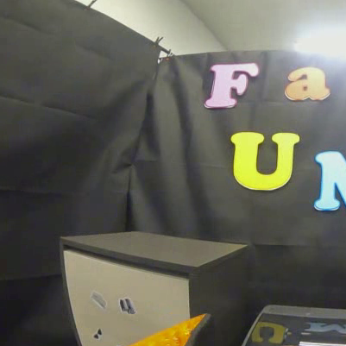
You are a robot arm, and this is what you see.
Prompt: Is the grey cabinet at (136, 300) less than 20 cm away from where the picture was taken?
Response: No

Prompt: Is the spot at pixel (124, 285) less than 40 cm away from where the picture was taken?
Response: No

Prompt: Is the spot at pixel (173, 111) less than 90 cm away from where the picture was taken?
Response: No

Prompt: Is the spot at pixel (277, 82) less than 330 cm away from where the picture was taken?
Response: Yes

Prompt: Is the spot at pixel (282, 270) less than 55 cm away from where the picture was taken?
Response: No

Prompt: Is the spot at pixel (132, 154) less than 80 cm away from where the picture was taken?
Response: No

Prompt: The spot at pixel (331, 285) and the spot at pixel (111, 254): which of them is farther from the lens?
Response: The spot at pixel (331, 285)

